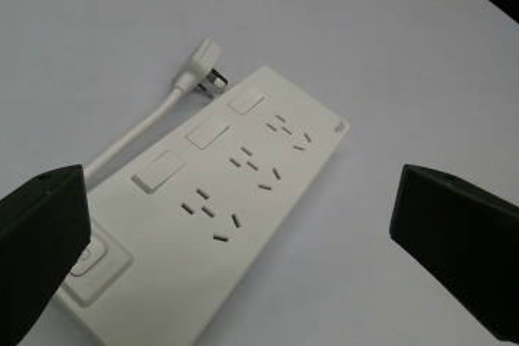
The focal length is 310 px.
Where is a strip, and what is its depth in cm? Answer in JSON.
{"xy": [253, 179], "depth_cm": 18.5}
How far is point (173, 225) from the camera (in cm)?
15.8
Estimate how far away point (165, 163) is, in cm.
17.7
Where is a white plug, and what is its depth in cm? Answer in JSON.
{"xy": [206, 59], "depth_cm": 22.3}
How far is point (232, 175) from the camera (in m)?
0.184
